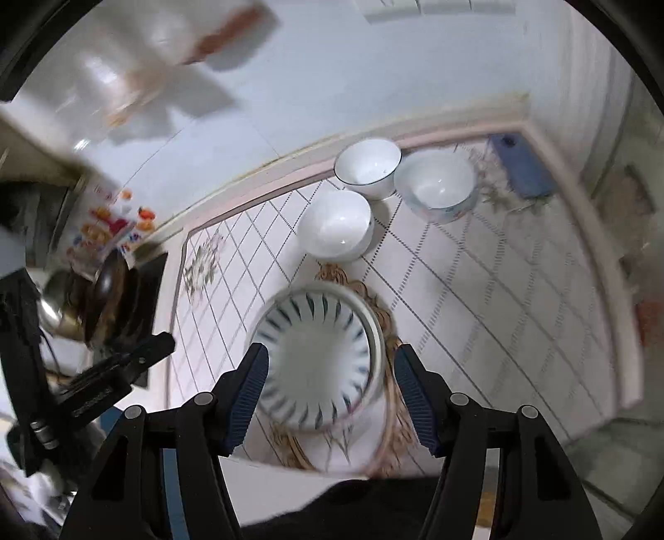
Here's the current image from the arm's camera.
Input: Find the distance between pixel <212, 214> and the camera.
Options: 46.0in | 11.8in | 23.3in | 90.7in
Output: 23.3in
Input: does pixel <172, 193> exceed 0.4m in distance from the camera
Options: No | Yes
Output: Yes
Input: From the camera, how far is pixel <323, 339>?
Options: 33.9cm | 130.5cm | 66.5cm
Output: 33.9cm
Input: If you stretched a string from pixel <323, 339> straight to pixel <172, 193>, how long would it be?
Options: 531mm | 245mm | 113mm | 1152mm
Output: 531mm
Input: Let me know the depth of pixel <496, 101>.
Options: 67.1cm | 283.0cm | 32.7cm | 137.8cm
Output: 32.7cm
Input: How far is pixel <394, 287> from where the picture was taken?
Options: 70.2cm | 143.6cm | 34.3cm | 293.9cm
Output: 34.3cm
